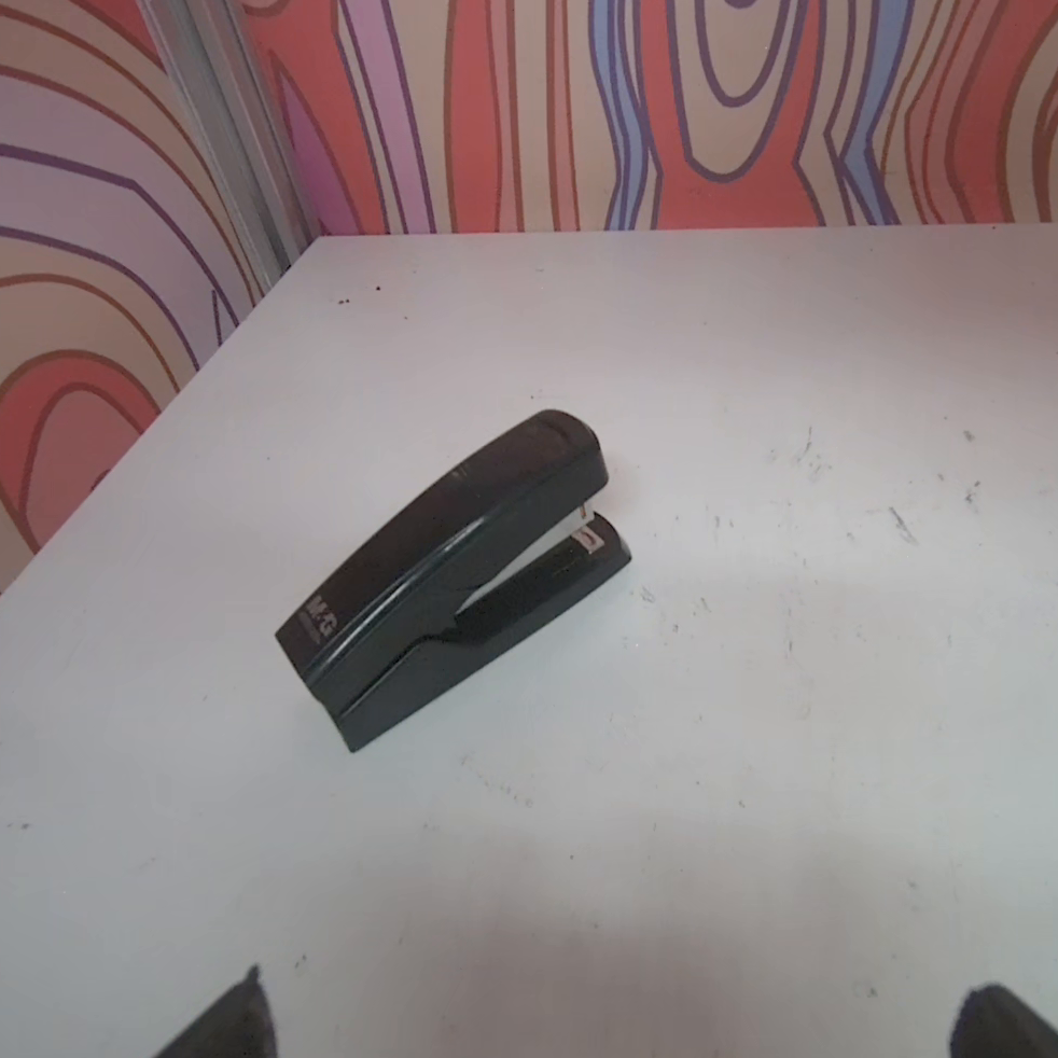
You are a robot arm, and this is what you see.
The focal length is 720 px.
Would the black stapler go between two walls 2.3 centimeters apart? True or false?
False.

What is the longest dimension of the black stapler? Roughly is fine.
Approx. 10 centimeters.

